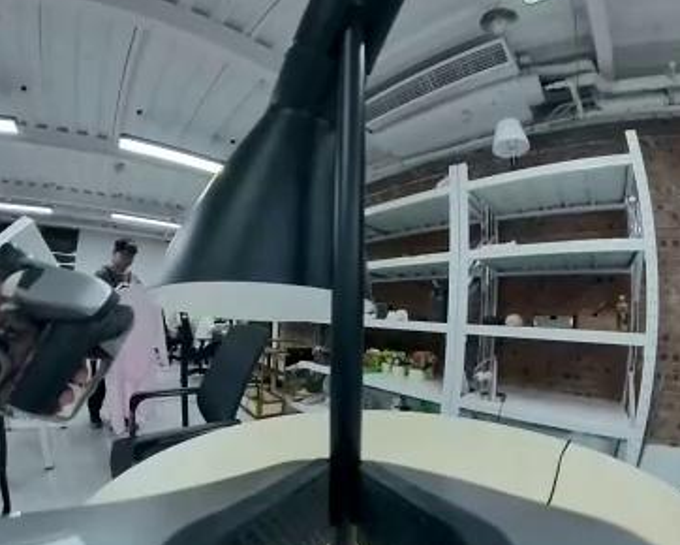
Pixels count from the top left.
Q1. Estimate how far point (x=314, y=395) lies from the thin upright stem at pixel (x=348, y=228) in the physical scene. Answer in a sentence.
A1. The actual distance between the thin upright stem at pixel (x=348, y=228) and point (x=314, y=395) is close to 277 cm.

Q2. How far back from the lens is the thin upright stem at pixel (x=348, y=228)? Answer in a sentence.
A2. In camera coordinates, the thin upright stem at pixel (x=348, y=228) has a depth of 11 cm.

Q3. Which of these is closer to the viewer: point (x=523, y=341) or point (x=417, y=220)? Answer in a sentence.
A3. Comparing point (x=523, y=341) with point (x=417, y=220), the nearer to the camera is point (x=523, y=341).

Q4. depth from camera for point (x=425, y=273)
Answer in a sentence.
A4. The camera's distance to point (x=425, y=273) comes out to 223 cm.

